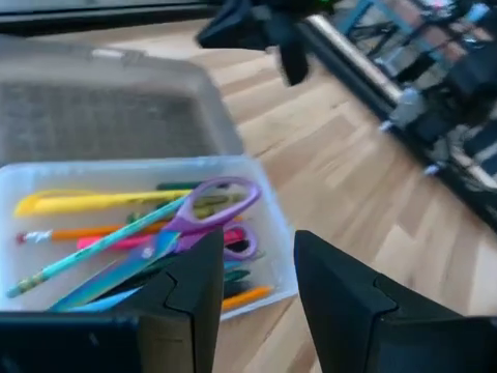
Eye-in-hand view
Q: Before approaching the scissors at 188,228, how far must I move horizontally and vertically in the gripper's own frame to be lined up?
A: Left 4.8cm, then down 6.9cm
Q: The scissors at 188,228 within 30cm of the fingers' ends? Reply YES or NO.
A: YES
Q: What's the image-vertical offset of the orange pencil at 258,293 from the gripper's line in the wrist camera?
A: Down 12.5cm
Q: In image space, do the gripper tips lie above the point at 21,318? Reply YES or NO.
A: YES
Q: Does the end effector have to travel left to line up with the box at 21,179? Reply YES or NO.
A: YES
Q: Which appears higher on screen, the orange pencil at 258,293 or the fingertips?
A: The fingertips
